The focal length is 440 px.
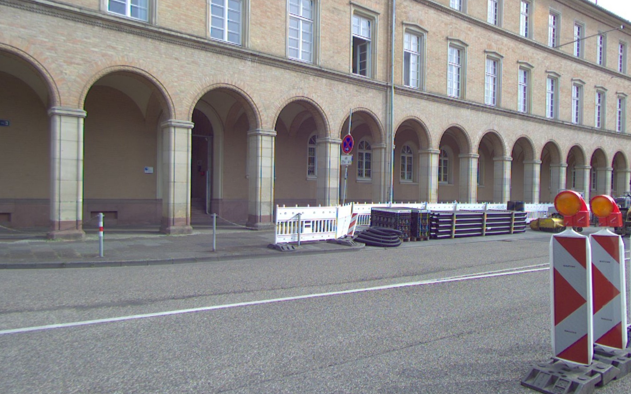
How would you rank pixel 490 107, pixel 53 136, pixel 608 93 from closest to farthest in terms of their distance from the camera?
pixel 53 136, pixel 490 107, pixel 608 93

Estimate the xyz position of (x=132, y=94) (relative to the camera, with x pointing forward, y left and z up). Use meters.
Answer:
(15.67, 6.55, 3.50)

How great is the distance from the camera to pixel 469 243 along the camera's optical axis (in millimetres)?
13487

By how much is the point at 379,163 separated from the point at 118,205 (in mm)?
10496

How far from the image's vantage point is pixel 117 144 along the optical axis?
15.5 m

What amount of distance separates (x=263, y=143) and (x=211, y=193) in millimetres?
3840

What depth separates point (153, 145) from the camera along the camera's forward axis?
16.2m

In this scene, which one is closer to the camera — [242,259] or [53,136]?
[242,259]

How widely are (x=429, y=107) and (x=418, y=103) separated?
32.6 inches

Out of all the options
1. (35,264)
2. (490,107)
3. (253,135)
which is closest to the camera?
(35,264)

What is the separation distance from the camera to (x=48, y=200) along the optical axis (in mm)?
14299

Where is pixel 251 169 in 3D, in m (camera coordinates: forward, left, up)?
(15.50, 2.25, 0.94)

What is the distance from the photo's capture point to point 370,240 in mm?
13464

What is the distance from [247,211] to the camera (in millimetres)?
15825

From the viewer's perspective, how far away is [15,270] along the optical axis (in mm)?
7814

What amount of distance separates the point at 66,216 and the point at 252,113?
6.59 m

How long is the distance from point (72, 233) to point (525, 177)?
79.2 ft

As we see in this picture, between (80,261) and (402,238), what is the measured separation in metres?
9.41

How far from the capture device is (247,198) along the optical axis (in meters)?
15.8

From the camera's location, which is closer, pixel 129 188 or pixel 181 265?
pixel 181 265

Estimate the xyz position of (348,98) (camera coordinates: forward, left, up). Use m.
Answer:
(17.80, -1.39, 3.87)

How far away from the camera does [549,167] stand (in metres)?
28.1

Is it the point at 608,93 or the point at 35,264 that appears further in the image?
the point at 608,93
